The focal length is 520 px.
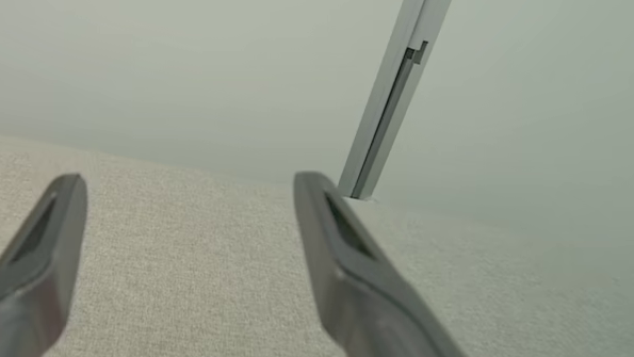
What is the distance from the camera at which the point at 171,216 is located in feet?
1.29

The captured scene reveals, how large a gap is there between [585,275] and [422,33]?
0.41m

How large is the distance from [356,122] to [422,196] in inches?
7.23

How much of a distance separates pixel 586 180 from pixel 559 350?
63.7cm

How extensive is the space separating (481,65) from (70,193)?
2.677ft

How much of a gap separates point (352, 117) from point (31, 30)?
0.48m

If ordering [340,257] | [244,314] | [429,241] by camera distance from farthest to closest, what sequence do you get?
[429,241] → [244,314] → [340,257]

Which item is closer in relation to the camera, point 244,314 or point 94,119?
point 244,314

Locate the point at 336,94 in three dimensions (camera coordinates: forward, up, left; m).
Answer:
(0.795, 0.126, -0.028)

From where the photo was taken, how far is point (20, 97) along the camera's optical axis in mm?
678

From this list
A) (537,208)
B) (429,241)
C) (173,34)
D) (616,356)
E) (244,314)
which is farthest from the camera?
(537,208)

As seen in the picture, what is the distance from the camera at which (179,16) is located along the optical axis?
0.69 m

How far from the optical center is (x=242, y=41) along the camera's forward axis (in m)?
0.72

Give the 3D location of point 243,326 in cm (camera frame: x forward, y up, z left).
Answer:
(30.4, -8.6, 4.2)

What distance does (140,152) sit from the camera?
0.76 meters

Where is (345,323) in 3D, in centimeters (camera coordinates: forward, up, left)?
(8.1, -2.2, -0.4)

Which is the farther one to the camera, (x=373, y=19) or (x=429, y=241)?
(x=373, y=19)

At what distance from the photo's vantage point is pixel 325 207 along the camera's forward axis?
0.09 metres

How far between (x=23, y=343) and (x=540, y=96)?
0.90m

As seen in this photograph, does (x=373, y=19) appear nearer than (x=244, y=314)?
No

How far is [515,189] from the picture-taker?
93.9 centimetres

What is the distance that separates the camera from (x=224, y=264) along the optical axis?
1.160 ft

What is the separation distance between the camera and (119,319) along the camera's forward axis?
0.904 ft
